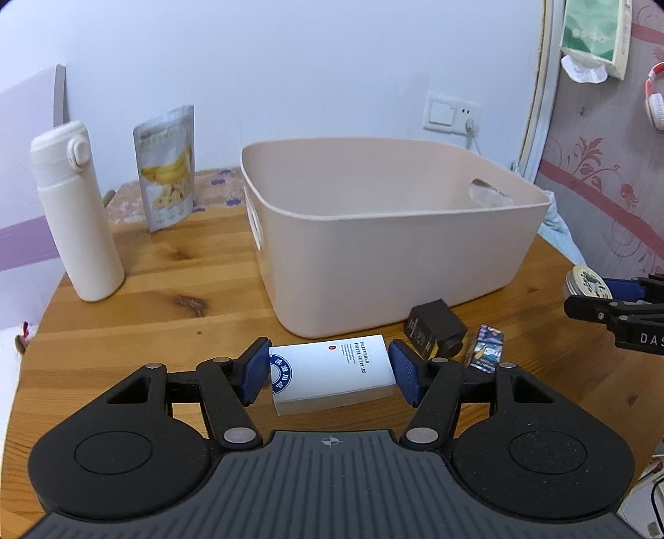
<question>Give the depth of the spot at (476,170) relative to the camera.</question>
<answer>around 14.3 inches</answer>
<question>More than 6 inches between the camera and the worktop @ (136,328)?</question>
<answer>yes</answer>
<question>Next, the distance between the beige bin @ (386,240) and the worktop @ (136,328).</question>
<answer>around 9.1 inches</answer>
